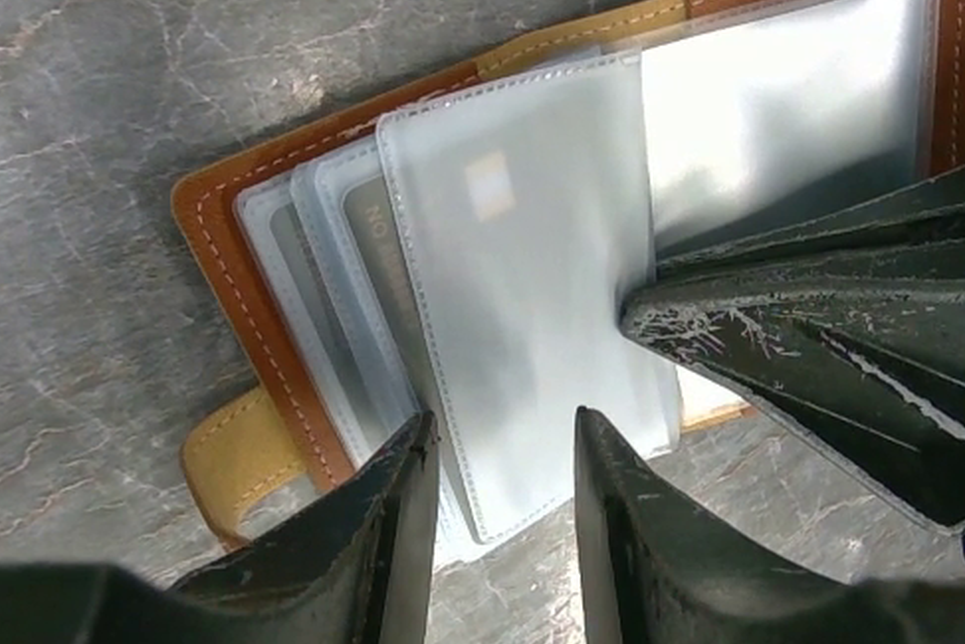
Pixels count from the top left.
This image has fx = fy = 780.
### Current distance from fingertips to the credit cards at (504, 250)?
Roughly 35 mm

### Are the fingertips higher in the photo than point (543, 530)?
Yes

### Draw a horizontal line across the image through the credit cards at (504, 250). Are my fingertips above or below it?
Below

